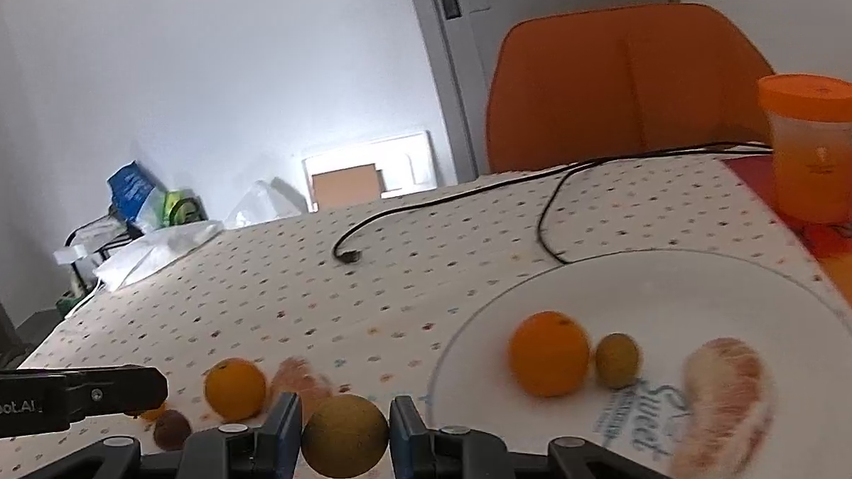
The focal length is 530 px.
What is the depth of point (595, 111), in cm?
66.9
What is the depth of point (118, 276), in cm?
58.0
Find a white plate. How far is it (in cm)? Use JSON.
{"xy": [675, 301], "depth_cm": 25.4}
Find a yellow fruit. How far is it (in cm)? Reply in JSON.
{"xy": [347, 430], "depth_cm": 12.1}
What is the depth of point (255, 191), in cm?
177.5
